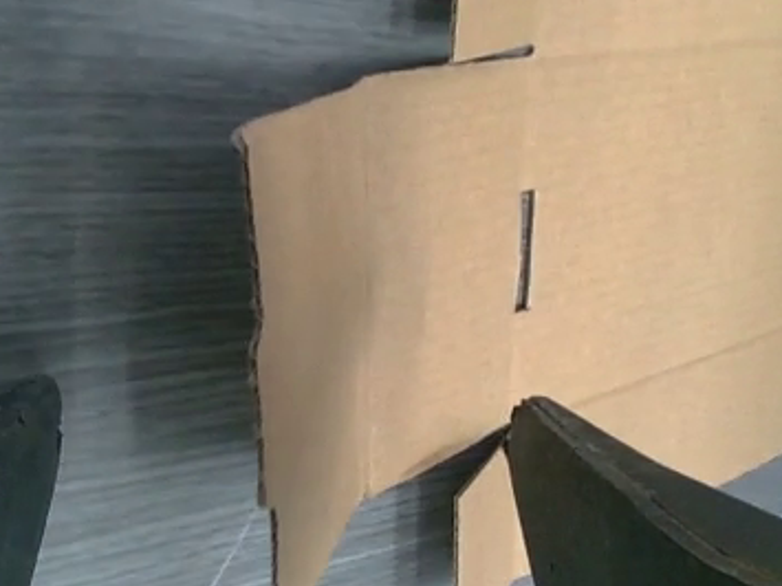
Please find the distance between the paper box at x=686, y=194 and the gripper's fingertips.
Roughly 14.8 cm

